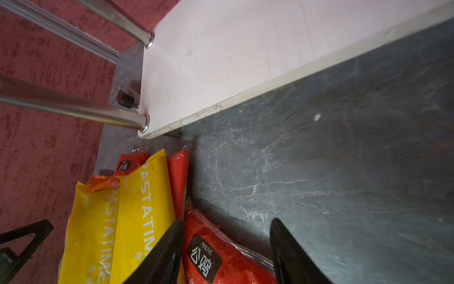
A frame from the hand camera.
(1) Where do I need to move, side to side and up and down, to be pointing at the red bag at column 215, row 262? [millimeters]
Solution: left: 8 millimeters, down: 105 millimeters
(2) How much reach is still needed along the approach axis to get level with the red bag at column 215, row 262? [millimeters]
Solution: approx. 37 millimeters
